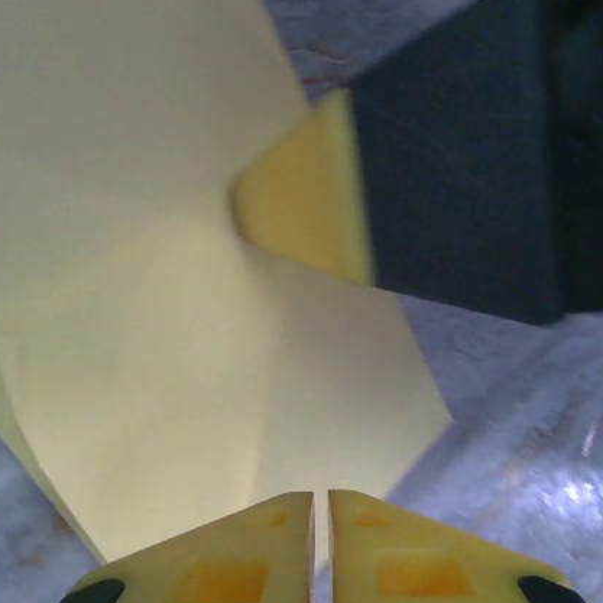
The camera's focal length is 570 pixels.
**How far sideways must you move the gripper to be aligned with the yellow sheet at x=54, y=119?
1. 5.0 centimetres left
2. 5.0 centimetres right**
1. 5.0 centimetres left

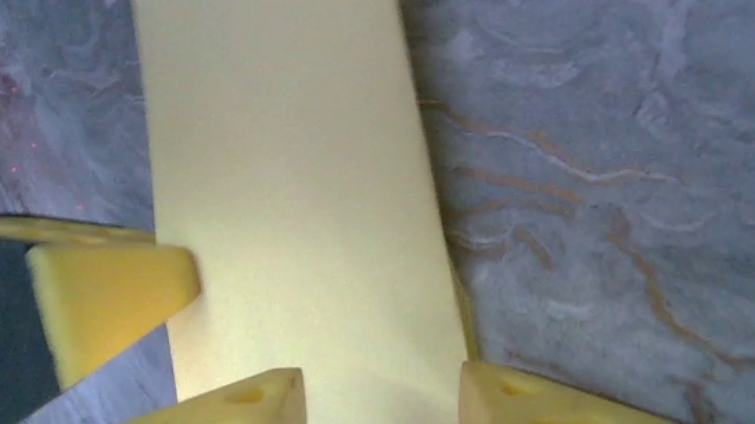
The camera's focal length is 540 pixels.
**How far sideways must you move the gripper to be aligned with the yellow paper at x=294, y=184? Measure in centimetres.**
2.0 centimetres left.

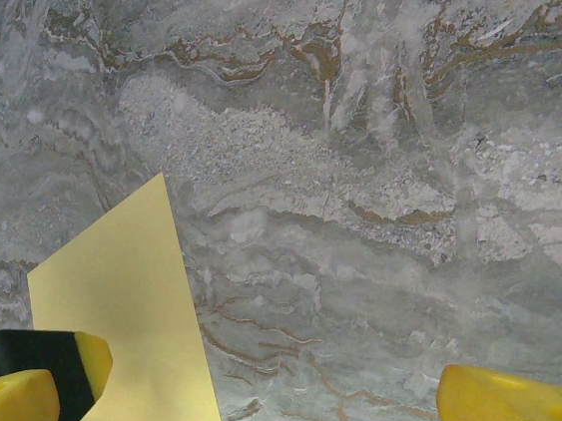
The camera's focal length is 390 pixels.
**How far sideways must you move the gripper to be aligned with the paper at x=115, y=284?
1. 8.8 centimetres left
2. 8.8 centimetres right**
1. 8.8 centimetres left

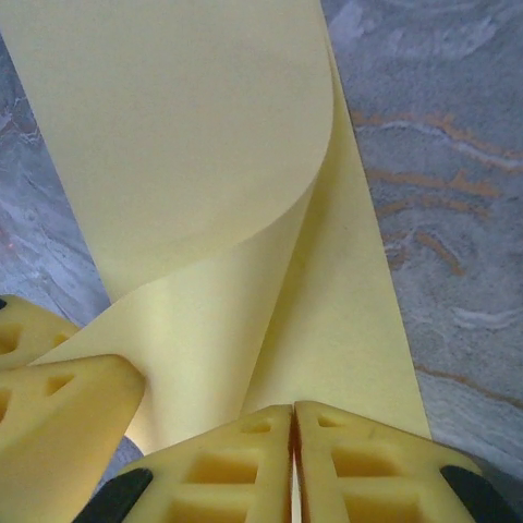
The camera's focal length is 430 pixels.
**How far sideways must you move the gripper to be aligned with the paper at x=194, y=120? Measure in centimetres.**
2.0 centimetres left.

